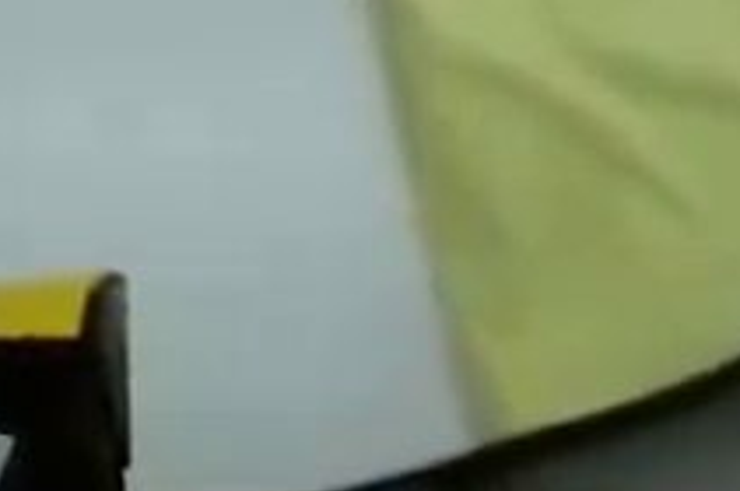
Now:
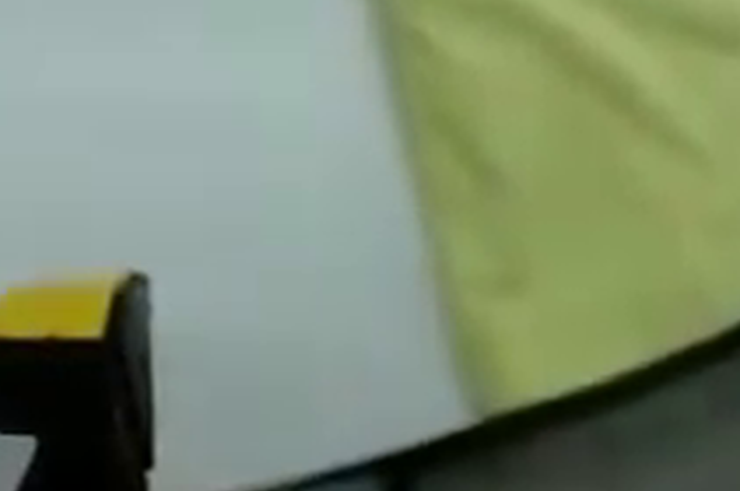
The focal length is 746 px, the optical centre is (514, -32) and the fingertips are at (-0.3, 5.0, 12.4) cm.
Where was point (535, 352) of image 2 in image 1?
[534, 386]
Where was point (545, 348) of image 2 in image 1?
[544, 383]
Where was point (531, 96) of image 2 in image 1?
[532, 159]
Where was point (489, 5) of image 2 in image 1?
[494, 77]
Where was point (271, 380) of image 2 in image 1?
[288, 410]
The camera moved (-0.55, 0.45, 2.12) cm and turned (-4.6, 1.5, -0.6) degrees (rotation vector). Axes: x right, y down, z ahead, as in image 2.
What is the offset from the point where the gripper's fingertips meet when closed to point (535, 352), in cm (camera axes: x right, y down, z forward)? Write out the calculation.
Match in image 1: (534, 386)
Lens distortion: too large to triangulate
Estimated depth ~ 16.1 cm
Right of the camera ~ 0.5 cm
Down from the camera ~ 9.2 cm
Offset = (right, down, depth) - fingertips = (0.5, 9.2, 16.1) - (-0.3, 5.0, 12.4) = (0.8, 4.2, 3.7) cm
If I closed now, would that point be between the fingertips? no
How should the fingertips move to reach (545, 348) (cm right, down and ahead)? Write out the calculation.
Match in image 1: (544, 383)
Lens distortion: too large to triangulate
Estimated depth ~ 16.3 cm
Right of the camera ~ 0.8 cm
Down from the camera ~ 9.2 cm
Offset = (right, down, depth) - fingertips = (0.8, 9.2, 16.3) - (-0.3, 5.0, 12.4) = (1.1, 4.2, 3.9) cm
If I closed now, would that point be between the fingertips? no
